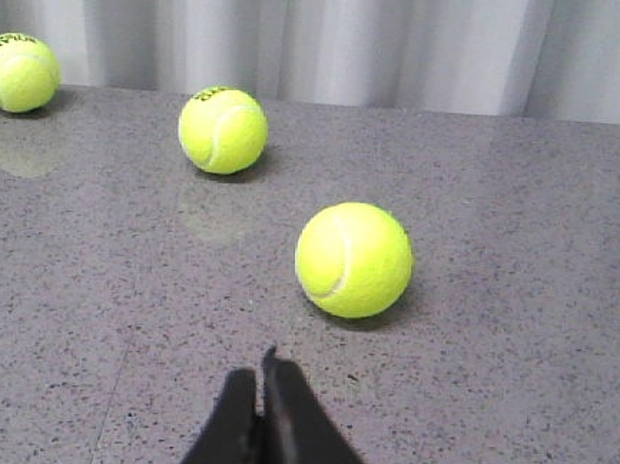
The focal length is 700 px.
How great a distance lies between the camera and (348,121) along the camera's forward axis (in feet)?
2.13

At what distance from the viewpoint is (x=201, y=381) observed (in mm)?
363

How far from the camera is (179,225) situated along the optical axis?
48.2 centimetres

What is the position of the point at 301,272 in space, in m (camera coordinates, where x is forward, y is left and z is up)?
(0.403, 0.005, -0.023)

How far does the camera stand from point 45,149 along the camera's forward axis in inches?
21.80

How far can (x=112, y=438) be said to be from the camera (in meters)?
0.33

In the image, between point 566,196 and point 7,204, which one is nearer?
point 7,204

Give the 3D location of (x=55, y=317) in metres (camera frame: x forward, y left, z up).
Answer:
(0.392, 0.145, -0.049)

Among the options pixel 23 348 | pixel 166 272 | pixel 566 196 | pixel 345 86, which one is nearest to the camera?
pixel 23 348

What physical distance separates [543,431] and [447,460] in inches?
2.18

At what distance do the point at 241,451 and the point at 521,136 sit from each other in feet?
2.01

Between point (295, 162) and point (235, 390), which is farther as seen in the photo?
point (295, 162)

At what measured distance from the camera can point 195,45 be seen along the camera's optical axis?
65.3 cm

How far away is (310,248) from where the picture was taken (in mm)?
396

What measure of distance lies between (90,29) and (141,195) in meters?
0.22

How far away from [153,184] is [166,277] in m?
0.12

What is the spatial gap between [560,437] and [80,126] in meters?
0.44

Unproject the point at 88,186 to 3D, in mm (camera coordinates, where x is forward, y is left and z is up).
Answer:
(512, 164, 33)

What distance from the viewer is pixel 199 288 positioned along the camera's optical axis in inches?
16.78

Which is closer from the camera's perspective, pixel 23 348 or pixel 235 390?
pixel 235 390

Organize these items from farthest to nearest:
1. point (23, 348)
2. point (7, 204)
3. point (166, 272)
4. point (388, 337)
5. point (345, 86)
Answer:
1. point (345, 86)
2. point (7, 204)
3. point (166, 272)
4. point (388, 337)
5. point (23, 348)

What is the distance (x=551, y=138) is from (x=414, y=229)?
8.87 inches

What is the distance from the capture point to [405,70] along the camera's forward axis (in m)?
0.69
